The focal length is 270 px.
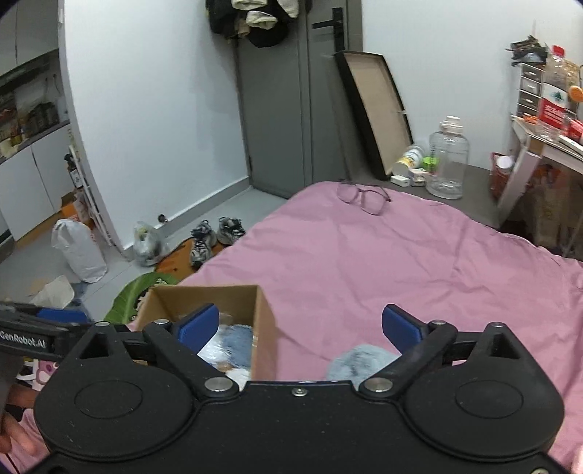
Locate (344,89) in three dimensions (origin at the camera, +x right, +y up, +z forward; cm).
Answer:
(13.2, 44.1, 70.5)

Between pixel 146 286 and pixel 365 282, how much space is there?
1041mm

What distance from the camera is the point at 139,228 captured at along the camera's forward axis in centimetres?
113.7

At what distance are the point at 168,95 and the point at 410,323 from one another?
1439 millimetres

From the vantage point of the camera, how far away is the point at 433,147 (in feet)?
2.220

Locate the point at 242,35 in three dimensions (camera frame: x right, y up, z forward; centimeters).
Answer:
(-27.5, 98.2, 101.3)

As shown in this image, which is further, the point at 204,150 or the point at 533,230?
the point at 204,150

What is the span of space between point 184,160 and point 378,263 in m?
1.255

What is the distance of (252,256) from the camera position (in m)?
0.502

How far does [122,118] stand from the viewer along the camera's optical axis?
3.160 feet

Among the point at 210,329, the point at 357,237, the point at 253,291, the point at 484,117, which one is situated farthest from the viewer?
the point at 484,117

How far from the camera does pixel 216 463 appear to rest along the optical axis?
3.3 centimetres

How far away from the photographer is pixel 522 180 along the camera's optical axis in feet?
1.604

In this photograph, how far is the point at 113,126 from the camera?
0.944 metres

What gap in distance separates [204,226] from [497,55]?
1.420 metres

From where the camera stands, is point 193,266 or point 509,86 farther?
point 193,266

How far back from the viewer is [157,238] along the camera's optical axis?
1.202 m

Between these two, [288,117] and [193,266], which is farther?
[288,117]

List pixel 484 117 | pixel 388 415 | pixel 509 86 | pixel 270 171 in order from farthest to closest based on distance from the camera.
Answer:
pixel 270 171
pixel 484 117
pixel 509 86
pixel 388 415

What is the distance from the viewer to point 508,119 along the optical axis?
0.699 meters

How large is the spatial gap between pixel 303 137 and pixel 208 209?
2.304 feet

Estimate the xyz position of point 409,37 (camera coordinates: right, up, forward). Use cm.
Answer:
(41.9, 77.7, 76.2)

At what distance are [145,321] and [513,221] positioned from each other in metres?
1.174
